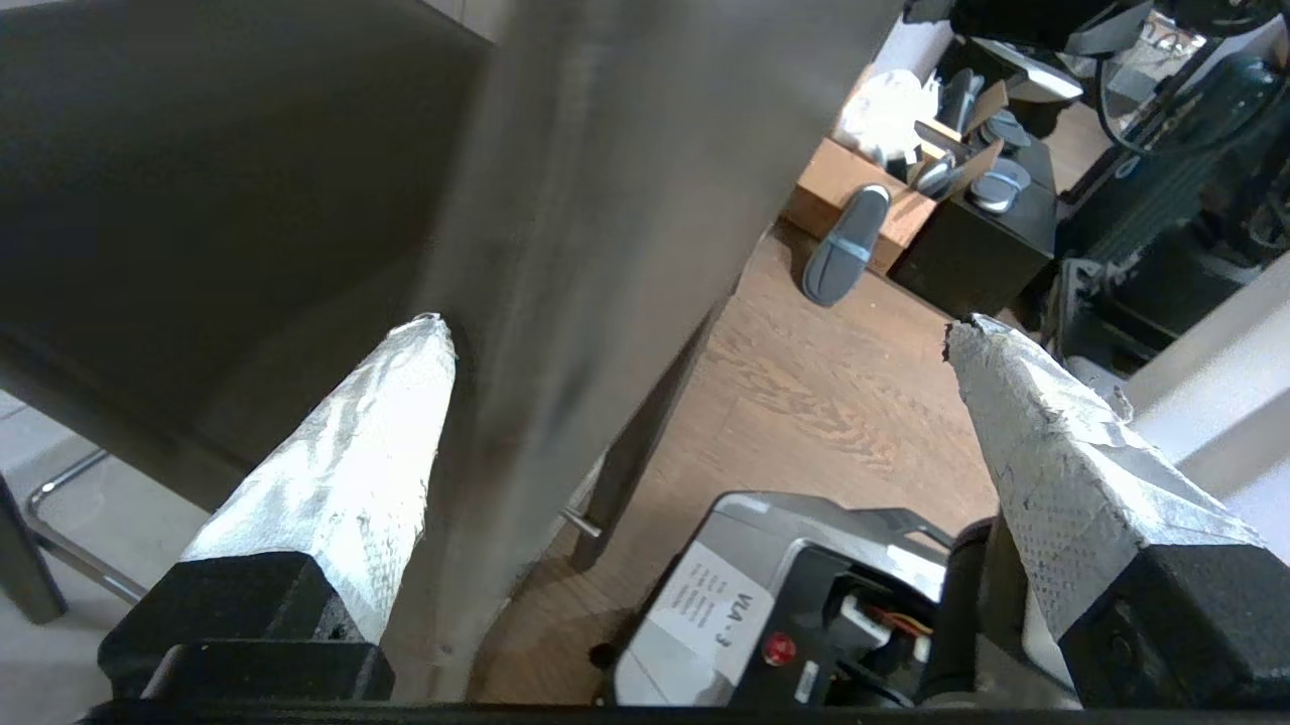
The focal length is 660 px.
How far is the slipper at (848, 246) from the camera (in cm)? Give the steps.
Physical size ≈ 27.8 cm
Edges: (812, 301), (886, 190)
Size in the image = √((886 − 812)² + (301 − 190)²) = 133 px
Depth = focal length × physical size / size in the image = 660 × 27.8 / 133 = 138.0 cm
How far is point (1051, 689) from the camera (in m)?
0.351
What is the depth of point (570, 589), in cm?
84.5
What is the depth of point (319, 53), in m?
0.452
